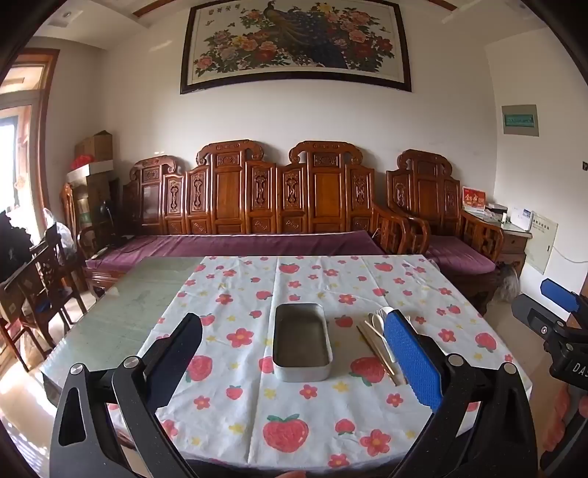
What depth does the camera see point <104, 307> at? 586mm
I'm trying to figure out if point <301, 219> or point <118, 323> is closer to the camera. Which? point <118, 323>
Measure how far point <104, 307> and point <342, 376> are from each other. 812mm
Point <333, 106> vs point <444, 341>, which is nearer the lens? point <444, 341>
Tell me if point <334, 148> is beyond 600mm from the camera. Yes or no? yes
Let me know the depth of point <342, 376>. 423mm
